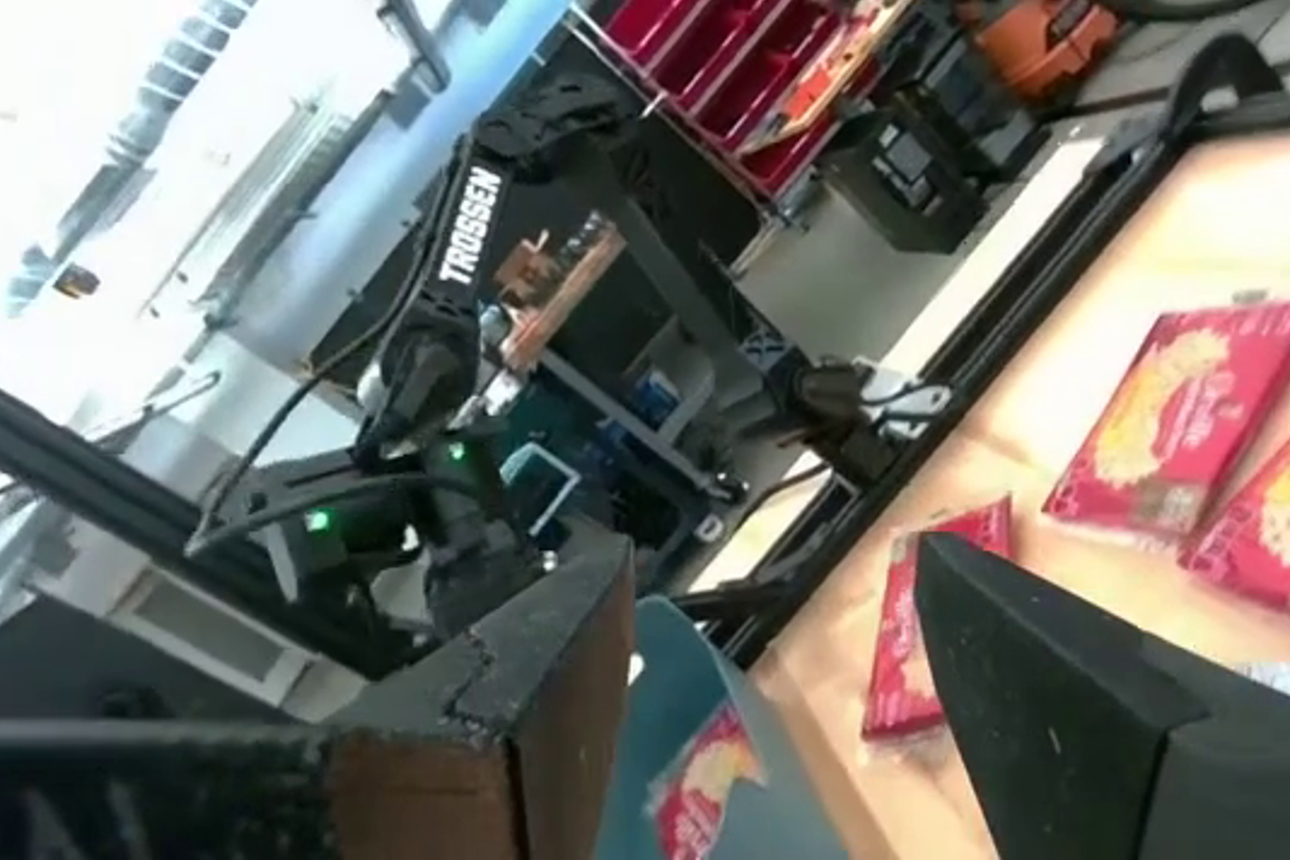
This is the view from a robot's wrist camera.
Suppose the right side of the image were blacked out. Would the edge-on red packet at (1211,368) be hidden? yes
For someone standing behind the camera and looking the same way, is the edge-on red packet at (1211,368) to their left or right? right
